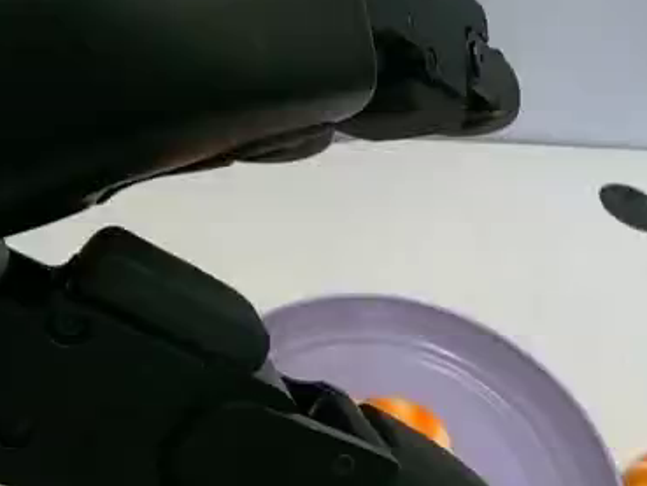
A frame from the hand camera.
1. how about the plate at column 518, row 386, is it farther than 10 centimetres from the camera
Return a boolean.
true
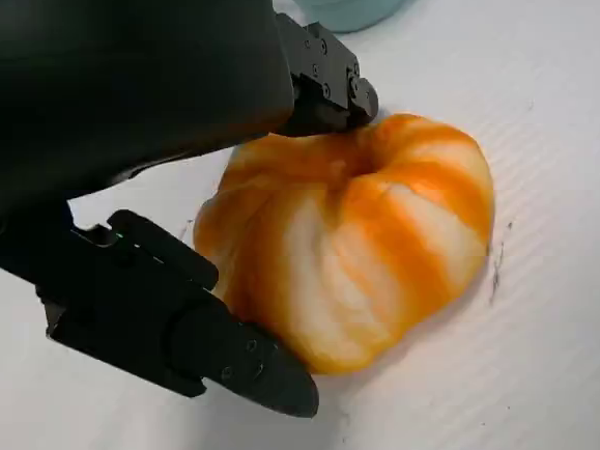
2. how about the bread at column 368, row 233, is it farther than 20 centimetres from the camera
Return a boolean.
false
